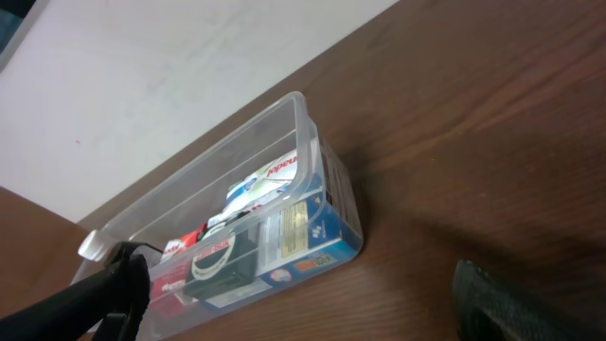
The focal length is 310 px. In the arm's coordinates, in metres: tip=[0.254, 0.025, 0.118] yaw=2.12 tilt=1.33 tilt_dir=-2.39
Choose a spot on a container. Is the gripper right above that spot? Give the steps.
Container: at (295, 237)
Spot straight below the gripper: below the picture
Gap right in the picture ≈ -0.084 m
Gap up in the picture ≈ 0.106 m
Picture right, in the arm's axes = (cos(yaw), sin(yaw)) = (cos(2.12), sin(2.12)) = (-0.522, 0.853)
Picture up, in the arm's axes = (-sin(yaw), cos(yaw)) = (-0.853, -0.522)
Move = gap right · picture right + gap up · picture up = -0.084 · (-0.522, 0.853) + 0.106 · (-0.853, -0.522) = (-0.047, -0.127) m
Target = tip + move = (0.254, 0.025) + (-0.047, -0.127) = (0.207, -0.102) m
Distance to move = √((-0.047)² + (-0.127)²) = 0.135 m
Lined up (within 0.02 m)? 0.135 ≥ 0.02, so no
